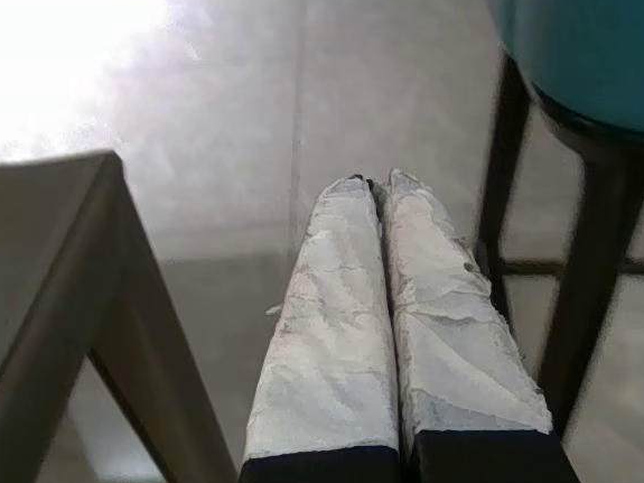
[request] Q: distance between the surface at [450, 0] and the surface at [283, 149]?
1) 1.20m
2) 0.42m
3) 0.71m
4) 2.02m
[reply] 3) 0.71m
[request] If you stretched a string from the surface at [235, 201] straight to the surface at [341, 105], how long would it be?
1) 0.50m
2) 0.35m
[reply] 2) 0.35m
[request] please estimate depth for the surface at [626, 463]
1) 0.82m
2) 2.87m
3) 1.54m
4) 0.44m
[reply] 1) 0.82m
